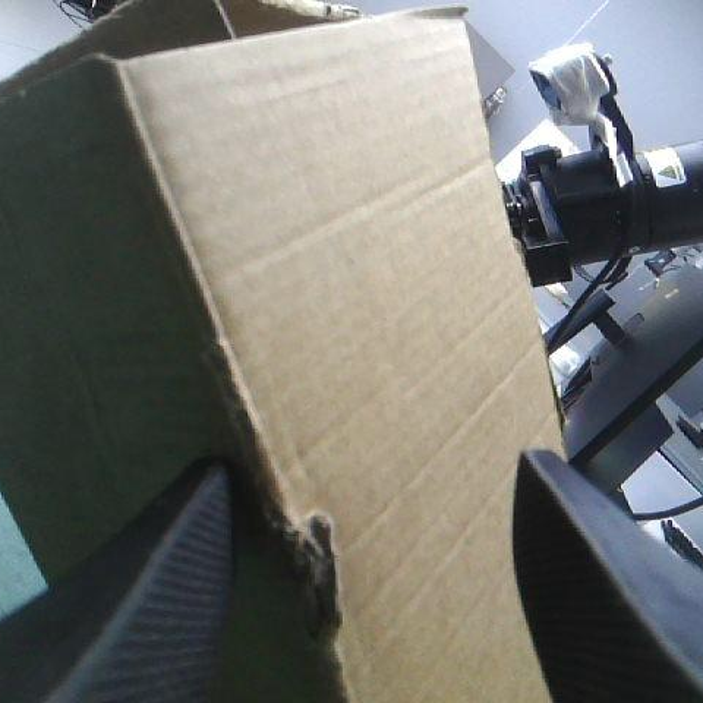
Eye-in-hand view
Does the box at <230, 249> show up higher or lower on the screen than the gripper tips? higher
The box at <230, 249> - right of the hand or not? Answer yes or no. no
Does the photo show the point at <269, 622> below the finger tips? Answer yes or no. yes
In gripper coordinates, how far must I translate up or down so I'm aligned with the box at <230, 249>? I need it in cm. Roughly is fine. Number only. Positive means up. 4
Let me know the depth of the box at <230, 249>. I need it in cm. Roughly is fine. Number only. 11
